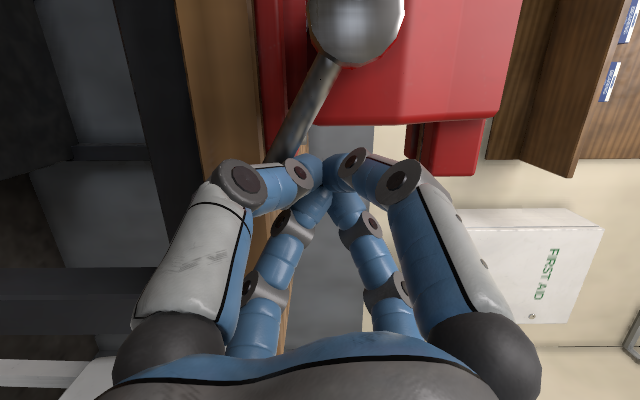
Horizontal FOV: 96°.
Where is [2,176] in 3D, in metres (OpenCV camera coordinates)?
(-0.715, -0.053, 0.654)

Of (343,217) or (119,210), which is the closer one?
(343,217)

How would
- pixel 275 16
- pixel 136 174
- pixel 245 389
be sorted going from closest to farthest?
pixel 245 389 < pixel 275 16 < pixel 136 174

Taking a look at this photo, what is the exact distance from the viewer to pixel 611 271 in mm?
1078

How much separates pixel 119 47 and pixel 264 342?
0.994m

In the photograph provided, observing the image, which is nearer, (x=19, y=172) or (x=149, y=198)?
(x=19, y=172)

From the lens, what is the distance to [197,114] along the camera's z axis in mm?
169

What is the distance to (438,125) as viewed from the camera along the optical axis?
0.157m

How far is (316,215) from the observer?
11.9cm

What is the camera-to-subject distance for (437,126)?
157 mm

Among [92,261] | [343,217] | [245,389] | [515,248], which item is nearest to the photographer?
[245,389]

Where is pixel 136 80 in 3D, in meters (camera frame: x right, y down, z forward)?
(-0.120, -0.078, 0.190)

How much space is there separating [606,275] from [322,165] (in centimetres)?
147.2

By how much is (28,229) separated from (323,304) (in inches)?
40.05

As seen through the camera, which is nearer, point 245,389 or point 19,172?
point 245,389

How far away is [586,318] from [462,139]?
1498mm

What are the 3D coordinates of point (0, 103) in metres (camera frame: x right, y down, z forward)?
(-0.716, -0.216, 0.651)

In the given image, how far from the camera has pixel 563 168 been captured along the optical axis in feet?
2.408

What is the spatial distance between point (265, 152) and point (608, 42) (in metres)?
0.836

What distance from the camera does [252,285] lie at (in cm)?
10.5

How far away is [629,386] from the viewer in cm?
106.1

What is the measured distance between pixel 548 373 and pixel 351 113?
1.484 m

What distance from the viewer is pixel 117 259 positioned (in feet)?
3.450
